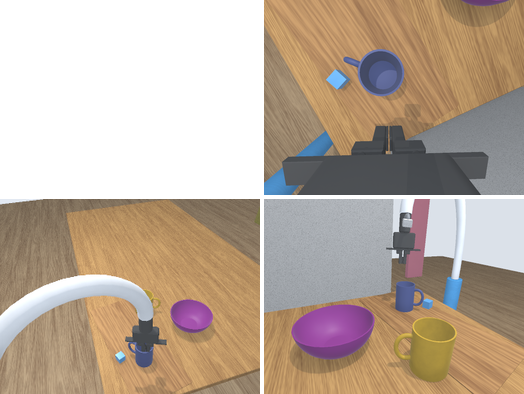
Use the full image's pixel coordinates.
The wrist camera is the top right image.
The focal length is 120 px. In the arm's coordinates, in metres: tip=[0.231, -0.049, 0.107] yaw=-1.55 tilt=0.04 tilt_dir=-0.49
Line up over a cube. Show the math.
Cube: pixel (338, 79)
Going straight down, the gripper lands at: (387, 103)
Offset right in the image: about -0.099 m
Offset up in the image: about 0.055 m
Image right, in the arm's axes = (cos(yaw), sin(yaw)) = (cos(-1.55), sin(-1.55)) = (0.021, -1.000)
Image up, in the arm's axes = (-sin(yaw), cos(yaw)) = (1.000, 0.021)
Move = offset right * image right + offset up * image up = -0.099 * (0.021, -1.000) + 0.055 * (1.000, 0.021) = (0.053, 0.100) m
Goal = tip + move = (0.231, -0.049) + (0.053, 0.100) = (0.284, 0.051) m
Length of the move = sqrt(0.053^2 + 0.100^2) = 0.113 m
Lined up before the move (within 0.02 m)? 0.113 >= 0.02, so no
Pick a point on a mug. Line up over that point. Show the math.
Mug: pixel (379, 72)
Going straight down, the gripper lands at: (387, 103)
Offset right in the image: about -0.017 m
Offset up in the image: about 0.072 m
Image right, in the arm's axes = (cos(yaw), sin(yaw)) = (cos(-1.55), sin(-1.55)) = (0.021, -1.000)
Image up, in the arm's axes = (-sin(yaw), cos(yaw)) = (1.000, 0.021)
Move = offset right * image right + offset up * image up = -0.017 * (0.021, -1.000) + 0.072 * (1.000, 0.021) = (0.072, 0.019) m
Goal = tip + move = (0.231, -0.049) + (0.072, 0.019) = (0.303, -0.030) m
Length of the move = sqrt(0.072^2 + 0.019^2) = 0.074 m
Lined up before the move (within 0.02 m)? 0.074 >= 0.02, so no
